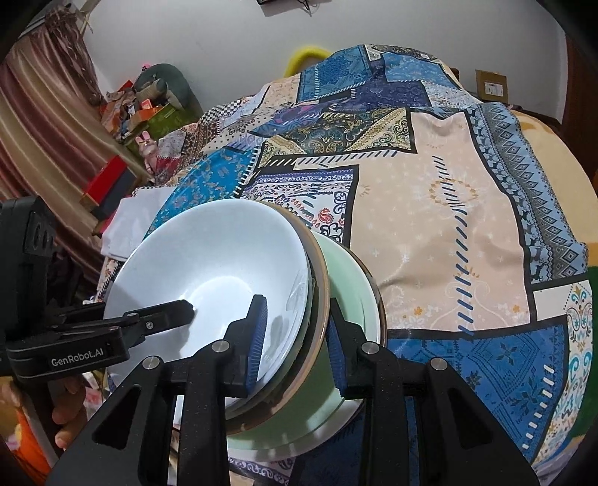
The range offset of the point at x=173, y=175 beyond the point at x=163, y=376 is 766 millimetres.
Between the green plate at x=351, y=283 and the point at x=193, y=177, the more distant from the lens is the point at x=193, y=177.
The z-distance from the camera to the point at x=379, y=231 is 185 millimetres.
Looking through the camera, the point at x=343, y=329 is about 89 millimetres away.
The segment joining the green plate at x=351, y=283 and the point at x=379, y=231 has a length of 62 millimetres.
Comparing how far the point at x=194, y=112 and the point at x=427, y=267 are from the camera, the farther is the point at x=194, y=112.
